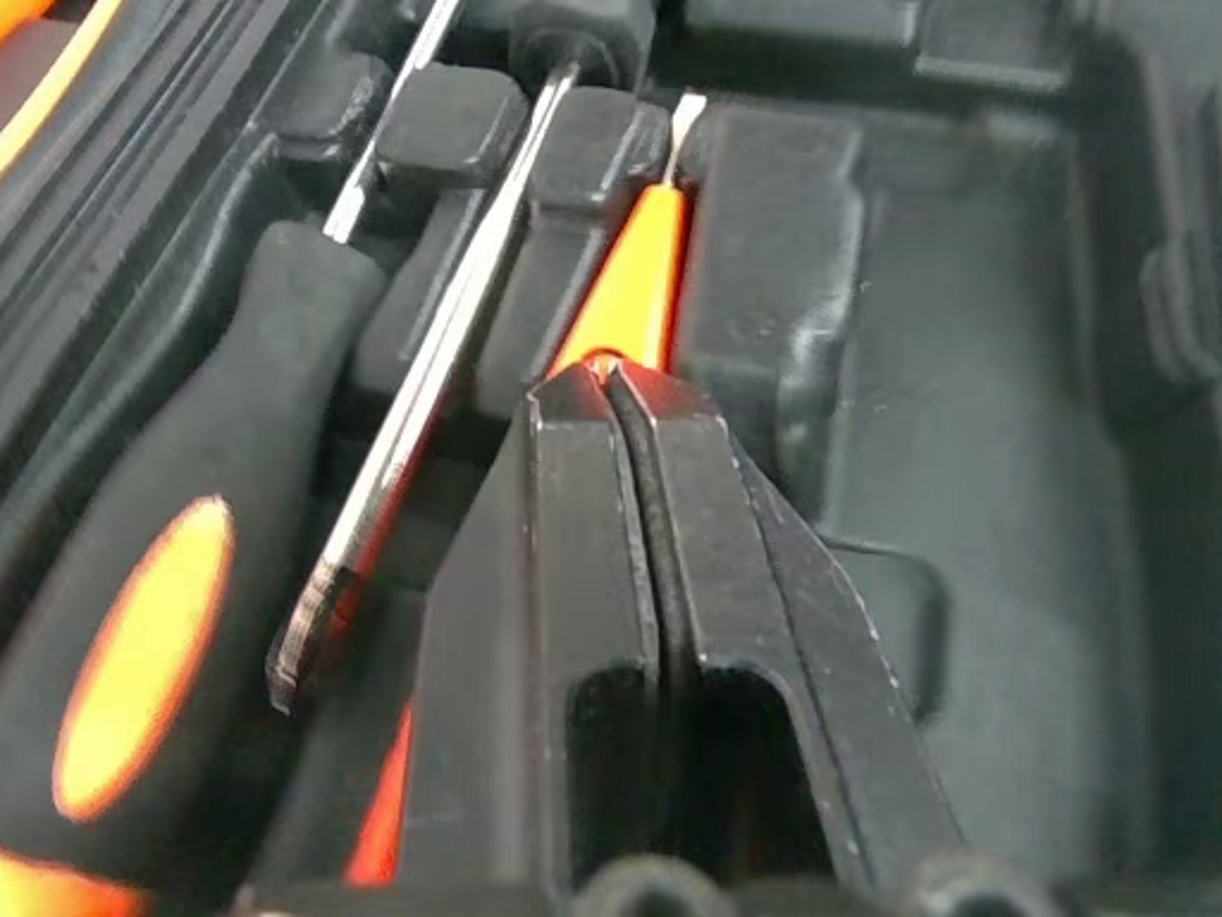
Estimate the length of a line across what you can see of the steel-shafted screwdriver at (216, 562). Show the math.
True size ≈ 2.2 cm
Opposite edges: (90, 504), (289, 596)
Apparent size = √((289 - 90)² + (596 - 504)²) = 219 px
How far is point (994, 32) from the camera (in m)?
0.132
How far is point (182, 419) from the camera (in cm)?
10.1
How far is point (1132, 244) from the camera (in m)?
0.112
